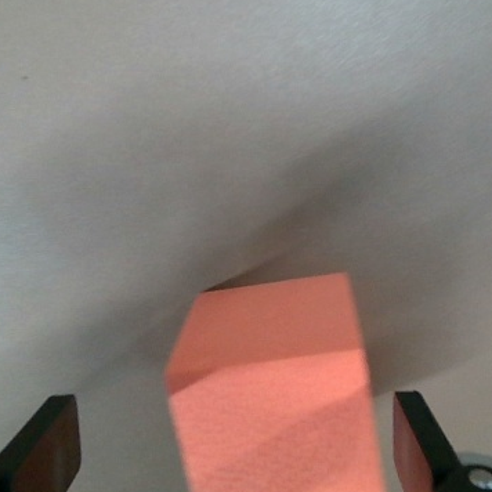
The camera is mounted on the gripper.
* **the orange block side-to-side offset (centimetres):** right 0.9
